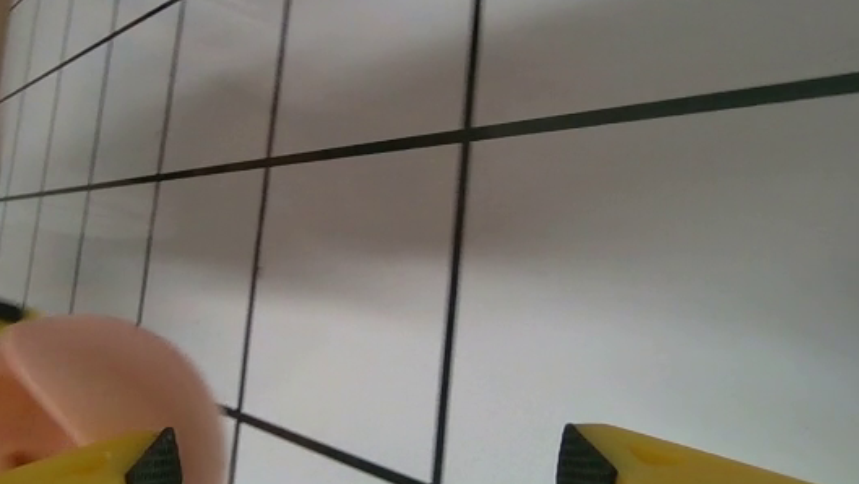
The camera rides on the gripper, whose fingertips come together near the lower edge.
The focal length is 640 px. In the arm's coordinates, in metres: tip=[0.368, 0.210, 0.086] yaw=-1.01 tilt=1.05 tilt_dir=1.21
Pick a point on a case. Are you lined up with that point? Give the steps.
Case: pixel (46, 398)
Where the gripper would land if lowered vertically: (613, 445)
Gap right in the picture ~ -0.036 m
Gap up in the picture ~ 0.010 m
Picture right, in the arm's axes = (cos(yaw), sin(yaw)) = (cos(-1.01), sin(-1.01)) = (0.532, -0.847)
Picture up, in the arm's axes = (-sin(yaw), cos(yaw)) = (0.847, 0.532)
Move = gap right * picture right + gap up * picture up = -0.036 * (0.532, -0.847) + 0.010 * (0.847, 0.532) = (-0.011, 0.036) m
New position = tip + move = (0.368, 0.210) + (-0.011, 0.036) = (0.357, 0.246) m
Length of the move = sqrt((-0.011)**2 + 0.036**2) = 0.038 m
Lined up (within 0.02 m)? 0.038 >= 0.02, so no
